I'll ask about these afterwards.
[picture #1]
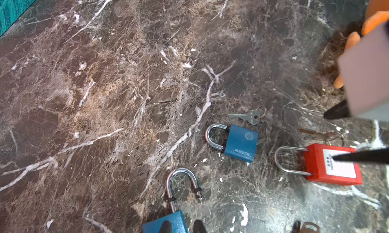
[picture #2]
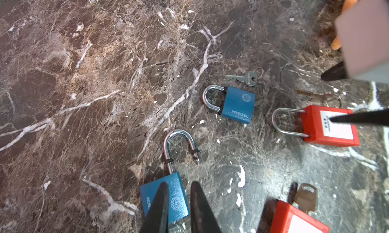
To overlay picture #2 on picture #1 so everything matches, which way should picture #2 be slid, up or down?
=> down
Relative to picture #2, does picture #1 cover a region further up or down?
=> up
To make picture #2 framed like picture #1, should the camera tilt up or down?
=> up
